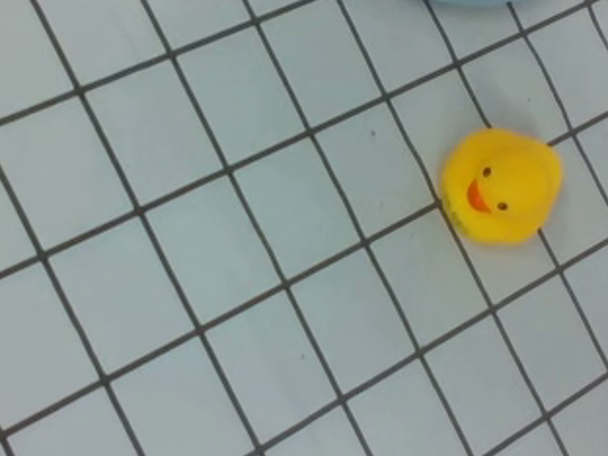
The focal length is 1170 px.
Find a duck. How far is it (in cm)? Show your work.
Location: (499, 188)
Opposite edges: (440, 165), (551, 209)
Apparent size = √((551 - 440)² + (209 - 165)²) = 119 px
Physical size ≈ 4.6 cm
Distance = focal length × physical size / apparent size = 1170 × 4.6 / 119 = 45.2 cm
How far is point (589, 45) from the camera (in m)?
0.530
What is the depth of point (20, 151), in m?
0.409
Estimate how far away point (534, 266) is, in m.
0.494
